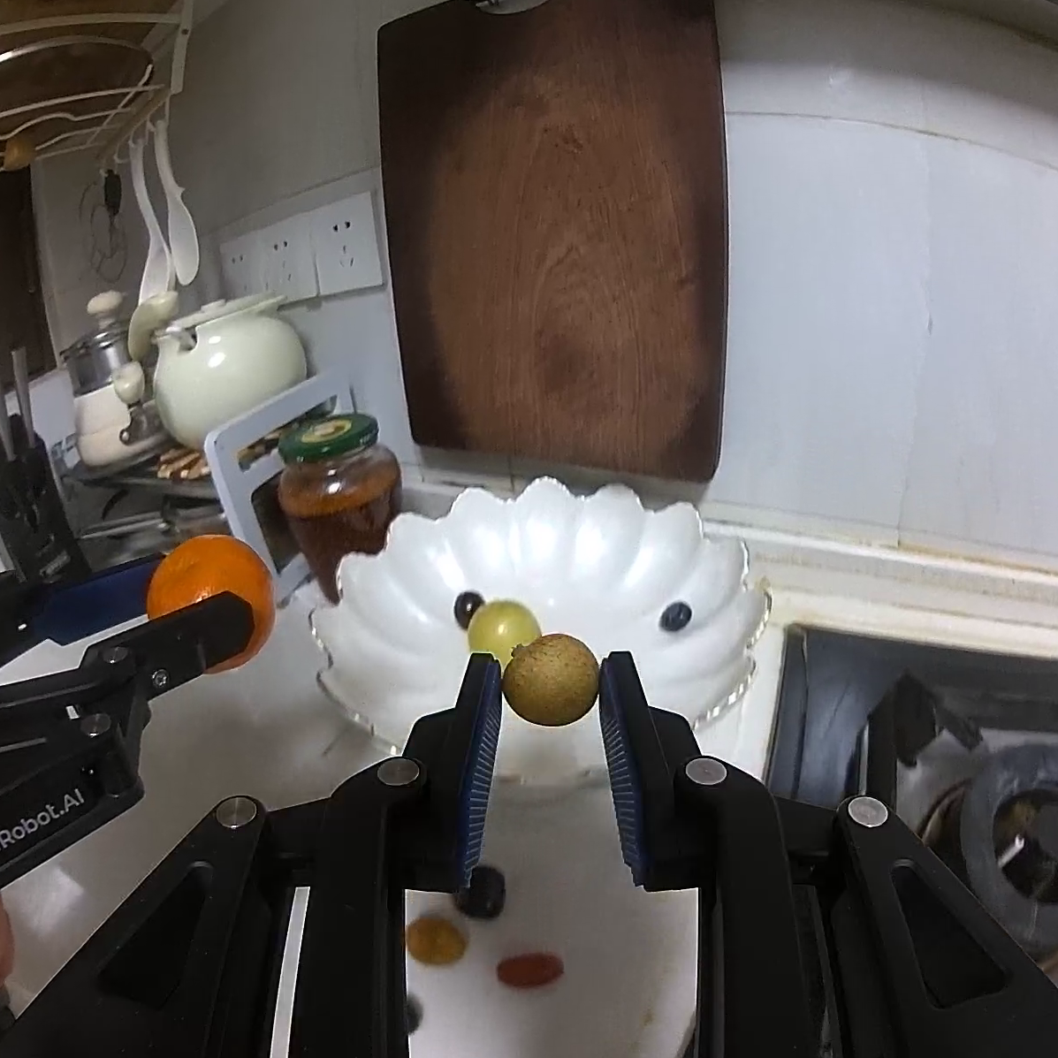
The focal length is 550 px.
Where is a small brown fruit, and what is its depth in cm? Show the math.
Location: (553, 673)
Edges: (550, 634), (550, 726)
Apparent span = 726 − 634 = 92 px
True span ≈ 2.2 cm
Distance = focal length × true span ÷ apparent span = 550 × 2.2 ÷ 92 = 13.2 cm
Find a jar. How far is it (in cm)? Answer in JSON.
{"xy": [338, 490], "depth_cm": 38.3}
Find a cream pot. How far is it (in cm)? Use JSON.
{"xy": [224, 358], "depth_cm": 39.7}
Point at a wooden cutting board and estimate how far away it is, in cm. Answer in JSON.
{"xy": [553, 142], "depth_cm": 30.6}
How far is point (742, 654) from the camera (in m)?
0.284
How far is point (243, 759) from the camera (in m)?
0.298
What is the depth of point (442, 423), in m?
0.460
